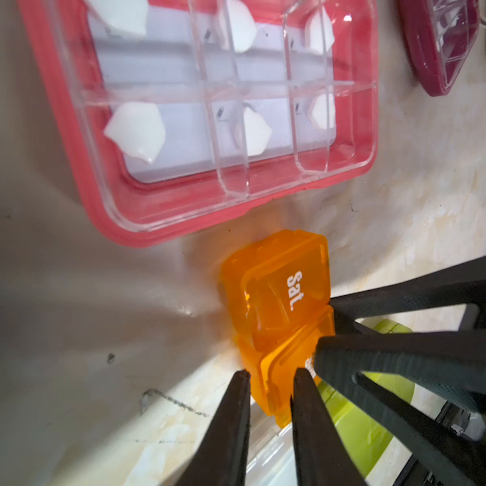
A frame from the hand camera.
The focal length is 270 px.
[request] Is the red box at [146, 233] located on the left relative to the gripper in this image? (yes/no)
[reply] Yes.
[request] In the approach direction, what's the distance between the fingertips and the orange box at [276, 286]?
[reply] 0.6 inches.
